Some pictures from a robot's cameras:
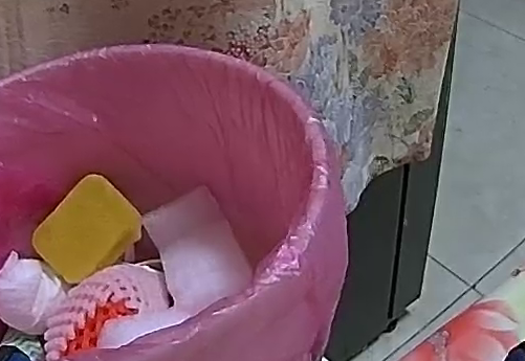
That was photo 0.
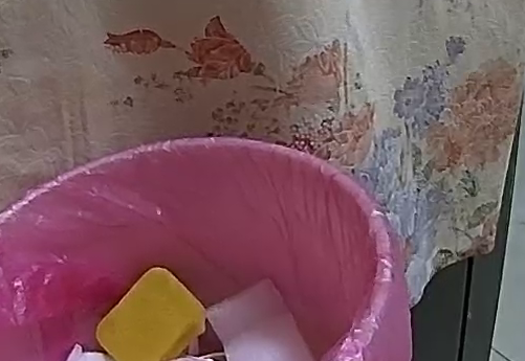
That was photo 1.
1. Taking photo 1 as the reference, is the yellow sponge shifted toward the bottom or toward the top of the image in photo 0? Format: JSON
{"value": "toward the top"}
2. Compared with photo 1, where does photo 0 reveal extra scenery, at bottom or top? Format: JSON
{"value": "bottom"}
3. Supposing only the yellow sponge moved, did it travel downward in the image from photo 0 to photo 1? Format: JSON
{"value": "yes"}
